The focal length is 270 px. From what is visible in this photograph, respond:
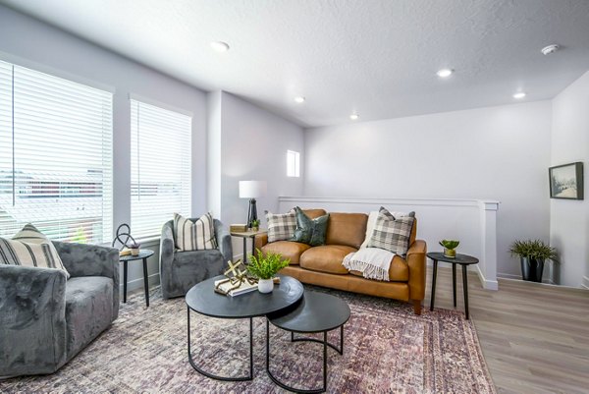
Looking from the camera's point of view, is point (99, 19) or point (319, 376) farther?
point (99, 19)

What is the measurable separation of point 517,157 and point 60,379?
6.19 metres

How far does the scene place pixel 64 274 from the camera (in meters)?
1.76

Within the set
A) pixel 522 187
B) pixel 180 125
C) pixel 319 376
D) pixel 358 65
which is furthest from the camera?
pixel 522 187

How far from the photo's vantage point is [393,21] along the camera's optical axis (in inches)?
91.3

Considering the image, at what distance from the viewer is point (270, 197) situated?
17.2 ft

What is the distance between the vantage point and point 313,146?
6.36 m

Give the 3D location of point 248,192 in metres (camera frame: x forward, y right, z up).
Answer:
(4.05, -0.68, 0.07)

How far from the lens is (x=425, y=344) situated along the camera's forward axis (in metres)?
2.12

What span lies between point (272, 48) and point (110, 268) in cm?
258

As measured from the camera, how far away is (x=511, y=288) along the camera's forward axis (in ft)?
11.0

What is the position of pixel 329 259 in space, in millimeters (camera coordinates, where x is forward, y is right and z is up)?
(2973, 378, -682)

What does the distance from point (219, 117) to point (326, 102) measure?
1753 millimetres

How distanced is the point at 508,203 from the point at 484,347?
349cm

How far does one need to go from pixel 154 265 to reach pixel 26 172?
5.35ft

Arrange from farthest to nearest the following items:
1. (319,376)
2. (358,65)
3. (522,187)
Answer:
(522,187) → (358,65) → (319,376)

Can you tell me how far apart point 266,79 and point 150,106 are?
1498 millimetres

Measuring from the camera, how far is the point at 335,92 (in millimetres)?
4074

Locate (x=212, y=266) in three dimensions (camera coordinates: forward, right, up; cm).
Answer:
(307, -92, -78)

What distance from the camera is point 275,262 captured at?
6.53ft

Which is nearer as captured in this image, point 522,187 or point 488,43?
point 488,43

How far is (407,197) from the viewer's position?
512 centimetres
